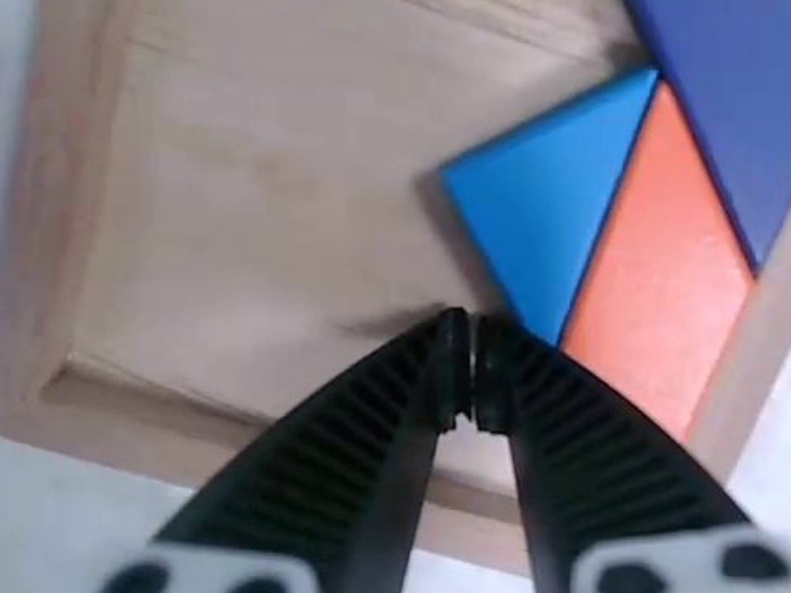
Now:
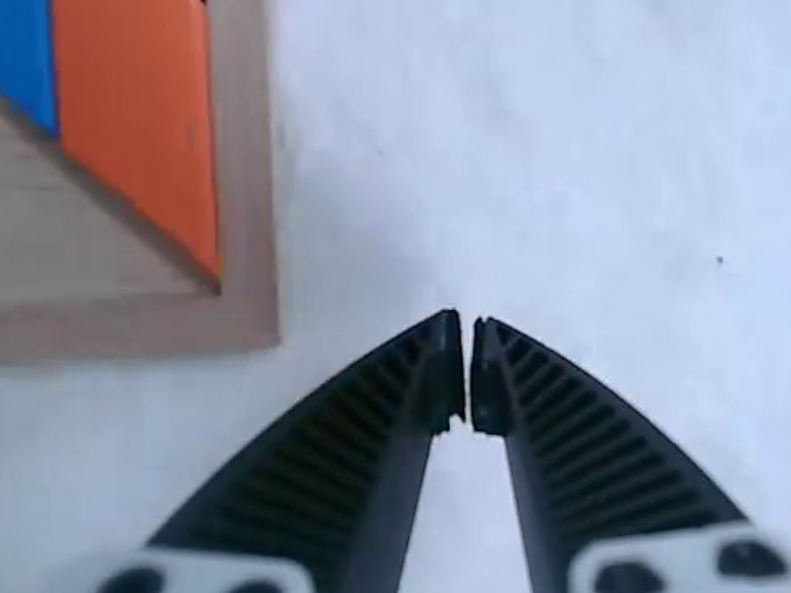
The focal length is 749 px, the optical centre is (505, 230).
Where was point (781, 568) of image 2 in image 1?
on the gripper
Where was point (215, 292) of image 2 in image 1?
hidden
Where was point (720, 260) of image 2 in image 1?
out of view
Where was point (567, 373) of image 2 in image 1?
on the gripper
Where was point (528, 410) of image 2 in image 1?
on the gripper
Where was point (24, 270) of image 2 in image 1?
hidden
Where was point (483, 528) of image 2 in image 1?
out of view
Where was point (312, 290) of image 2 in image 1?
hidden
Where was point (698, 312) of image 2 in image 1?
out of view
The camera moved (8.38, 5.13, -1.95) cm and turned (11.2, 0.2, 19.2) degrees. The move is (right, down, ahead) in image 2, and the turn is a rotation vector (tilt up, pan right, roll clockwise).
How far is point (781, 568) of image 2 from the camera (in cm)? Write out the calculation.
Match in image 1: it moves with the camera, so can't triangulate
Depth: about 7.4 cm
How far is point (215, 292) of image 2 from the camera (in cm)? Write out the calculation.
Match in image 1: hidden, so can't triangulate
Depth: about 13.7 cm
